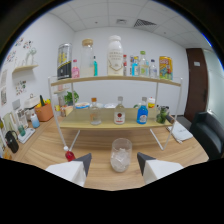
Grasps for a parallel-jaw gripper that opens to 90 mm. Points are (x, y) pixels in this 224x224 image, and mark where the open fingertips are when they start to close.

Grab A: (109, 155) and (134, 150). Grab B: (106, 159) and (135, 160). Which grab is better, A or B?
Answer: A

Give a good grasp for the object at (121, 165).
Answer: [[108, 149], [134, 151]]

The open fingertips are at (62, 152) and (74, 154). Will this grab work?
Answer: Yes

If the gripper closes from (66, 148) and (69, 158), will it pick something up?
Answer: No

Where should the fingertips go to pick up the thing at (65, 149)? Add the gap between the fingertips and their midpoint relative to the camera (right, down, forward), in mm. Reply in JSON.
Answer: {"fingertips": [[62, 152], [74, 154]], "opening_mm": 52, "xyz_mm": [-171, 158, 282]}

